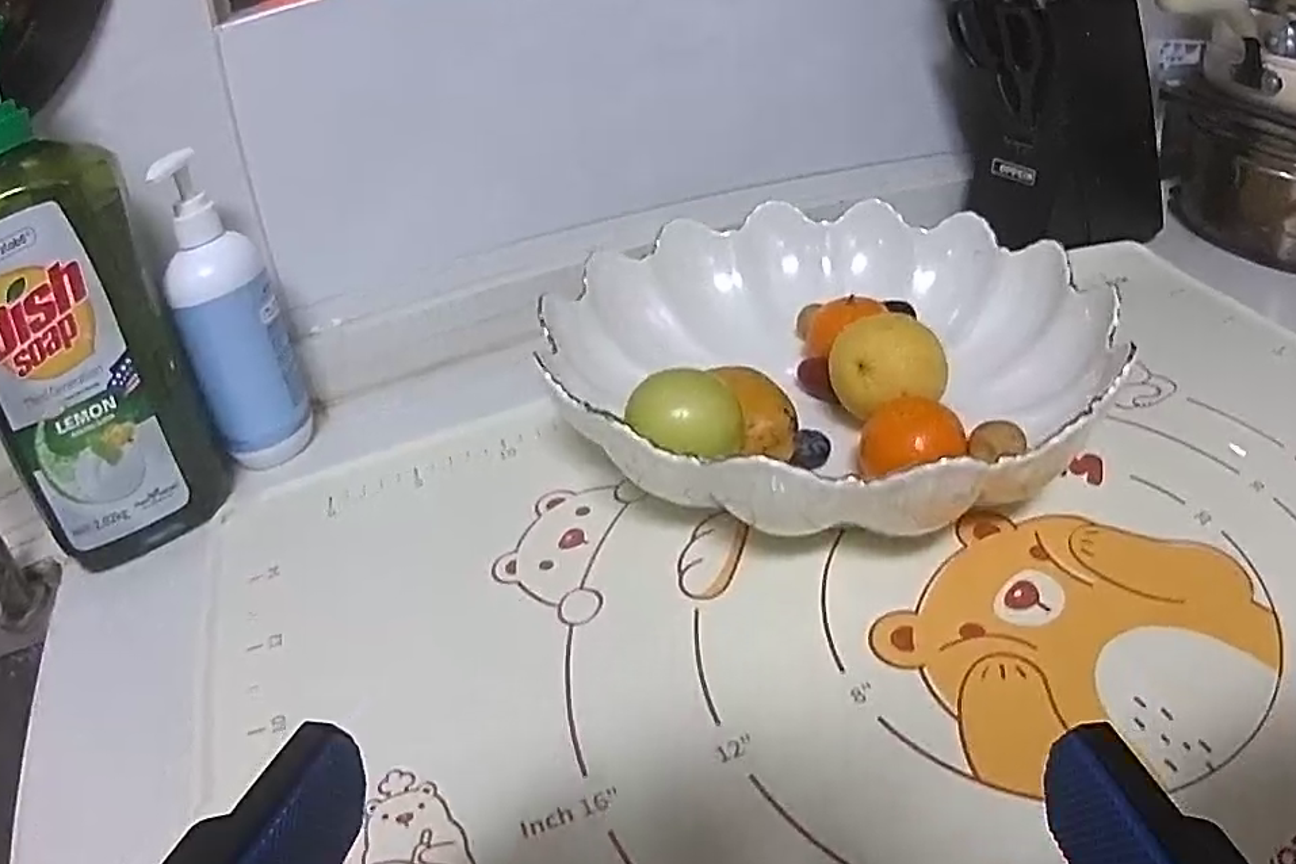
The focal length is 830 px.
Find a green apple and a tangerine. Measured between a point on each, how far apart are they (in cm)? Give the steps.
Green apple: pixel (681, 409), depth: about 31.8 cm
Tangerine: pixel (908, 435), depth: about 33.9 cm
Gap across the image: about 9.3 cm
Depth gap = 33.9 - 31.8 = 2.1 cm
Straight-line distance = sqrt(gap across the image^2 + depth gap^2) = sqrt(9.3^2 + 2.1^2) = 9.5 cm
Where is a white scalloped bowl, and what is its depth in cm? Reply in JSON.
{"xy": [996, 302], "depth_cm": 44.6}
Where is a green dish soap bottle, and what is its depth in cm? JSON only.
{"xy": [72, 359], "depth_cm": 31.3}
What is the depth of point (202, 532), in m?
0.395
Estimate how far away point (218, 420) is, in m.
0.413
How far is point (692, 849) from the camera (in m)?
0.241
